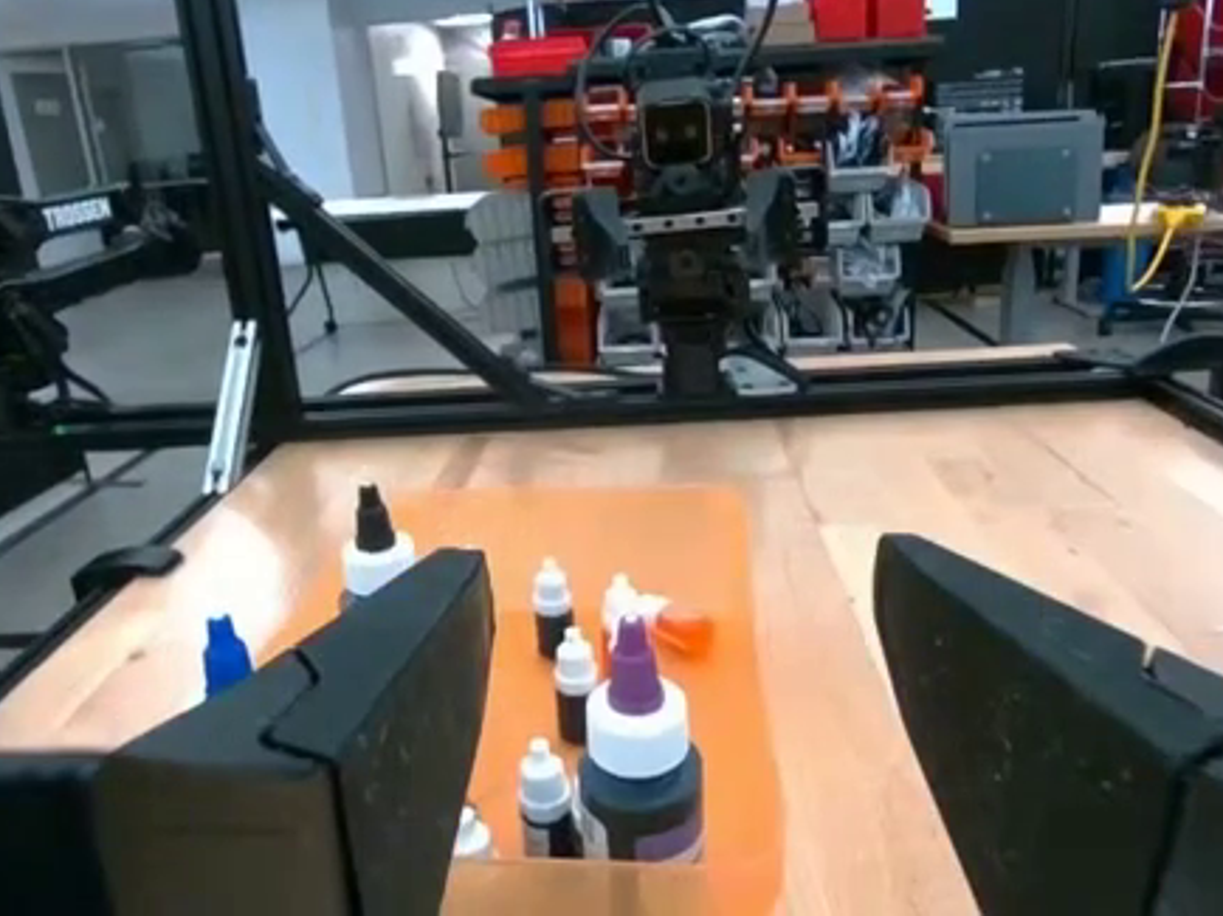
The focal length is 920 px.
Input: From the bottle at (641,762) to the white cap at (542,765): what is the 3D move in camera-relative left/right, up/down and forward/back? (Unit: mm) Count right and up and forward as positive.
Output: (-30, -27, 67)
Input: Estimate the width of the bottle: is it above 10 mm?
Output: yes
